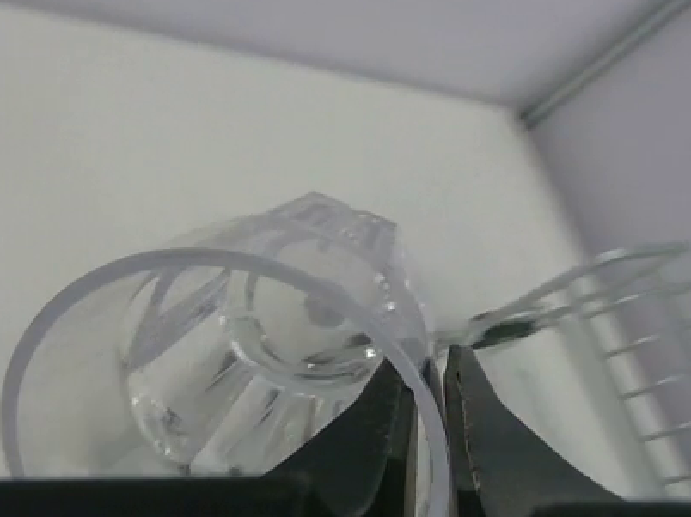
### Does the cup at (255, 352) sit beyond the 20 in mark from the camera? (Y/N)
N

### How far into the scene is the point at (538, 442), counting from the camera? (Unit: inches)
3.5

### How far is the point at (391, 243) away from the cup at (255, 352)? (Unit: inches)
19.5

